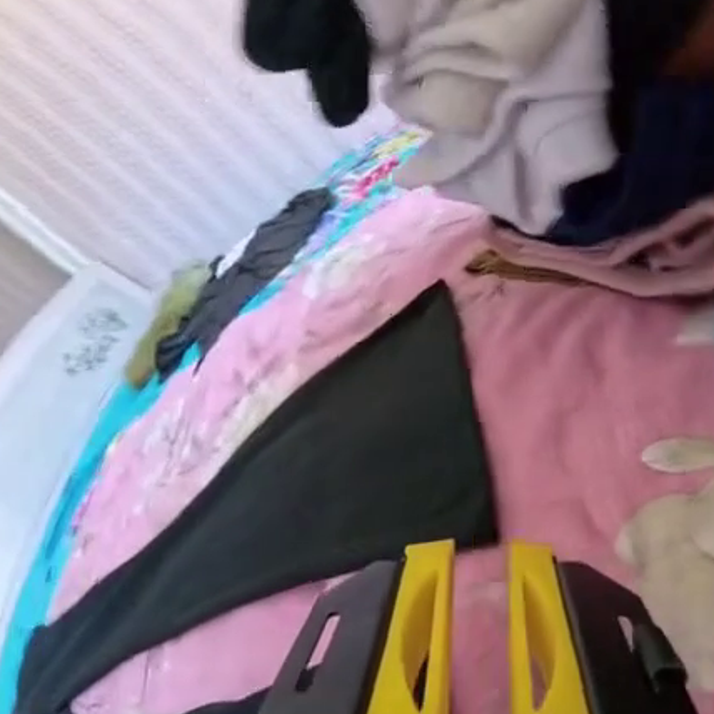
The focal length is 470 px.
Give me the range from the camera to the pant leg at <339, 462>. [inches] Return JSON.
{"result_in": 12.3}
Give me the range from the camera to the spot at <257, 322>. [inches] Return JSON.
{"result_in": 29.3}
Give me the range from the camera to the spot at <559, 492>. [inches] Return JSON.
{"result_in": 7.0}
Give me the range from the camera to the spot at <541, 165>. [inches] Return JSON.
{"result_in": 7.8}
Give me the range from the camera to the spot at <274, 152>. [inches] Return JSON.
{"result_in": 74.6}
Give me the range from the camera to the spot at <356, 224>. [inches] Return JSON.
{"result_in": 31.7}
